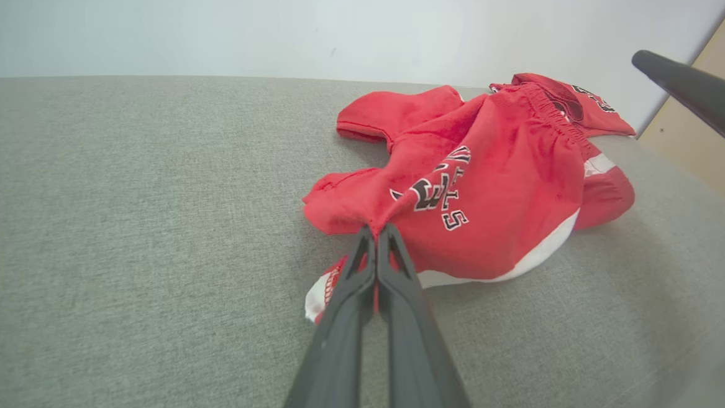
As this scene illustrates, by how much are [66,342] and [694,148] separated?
60.08 inches

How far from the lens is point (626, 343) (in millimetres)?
181

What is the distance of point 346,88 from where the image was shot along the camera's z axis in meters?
0.410

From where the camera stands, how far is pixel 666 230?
0.285 meters

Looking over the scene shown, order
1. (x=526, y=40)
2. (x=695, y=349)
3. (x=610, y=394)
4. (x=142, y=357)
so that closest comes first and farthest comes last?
(x=142, y=357), (x=610, y=394), (x=695, y=349), (x=526, y=40)

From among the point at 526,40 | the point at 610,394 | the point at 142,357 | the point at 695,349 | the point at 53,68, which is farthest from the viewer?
the point at 526,40

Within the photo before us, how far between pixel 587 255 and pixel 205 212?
289mm

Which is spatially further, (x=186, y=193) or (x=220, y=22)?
(x=220, y=22)

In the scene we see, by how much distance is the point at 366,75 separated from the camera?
0.646 m

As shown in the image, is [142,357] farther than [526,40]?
No

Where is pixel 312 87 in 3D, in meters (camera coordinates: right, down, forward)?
(-0.064, -0.148, 0.392)

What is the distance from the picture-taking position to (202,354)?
13.7cm

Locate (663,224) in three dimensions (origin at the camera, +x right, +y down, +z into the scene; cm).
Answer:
(31.7, 2.0, 29.2)

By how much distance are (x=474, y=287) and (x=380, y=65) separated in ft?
1.870

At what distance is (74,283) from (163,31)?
49.0cm

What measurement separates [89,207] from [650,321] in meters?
0.387

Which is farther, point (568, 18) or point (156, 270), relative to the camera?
point (568, 18)

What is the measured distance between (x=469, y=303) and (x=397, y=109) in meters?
0.176

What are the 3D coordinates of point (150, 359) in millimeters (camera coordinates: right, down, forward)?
(-97, 71, 131)

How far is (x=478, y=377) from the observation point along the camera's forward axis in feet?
0.495

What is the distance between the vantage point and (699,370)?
18.0cm

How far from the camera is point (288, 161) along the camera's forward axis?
24.5 centimetres

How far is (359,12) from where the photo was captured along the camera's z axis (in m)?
0.570
